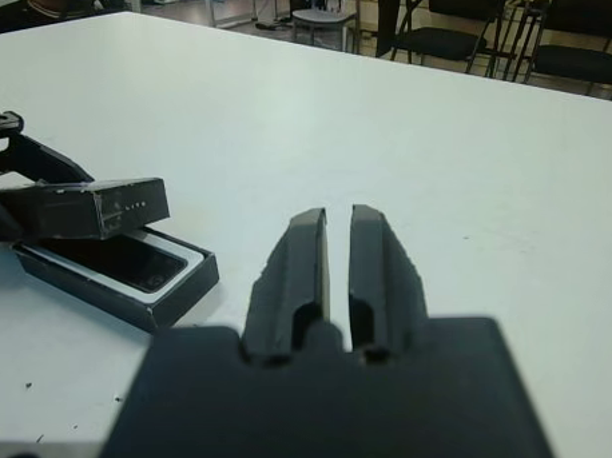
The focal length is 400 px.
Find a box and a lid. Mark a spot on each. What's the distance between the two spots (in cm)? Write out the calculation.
Box: at (165, 297), depth ≈ 19.9 cm
Lid: at (84, 208), depth ≈ 20.6 cm
Difference in the image plane ≈ 6.3 cm
Depth difference = 20.6 - 19.9 = 0.7 cm
Distance = sqrt(difference in the image plane^2 + depth difference^2) = sqrt(6.3^2 + 0.7^2) = 6.3 cm
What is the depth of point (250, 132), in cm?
42.5
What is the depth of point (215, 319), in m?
0.214
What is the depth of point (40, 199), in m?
0.212
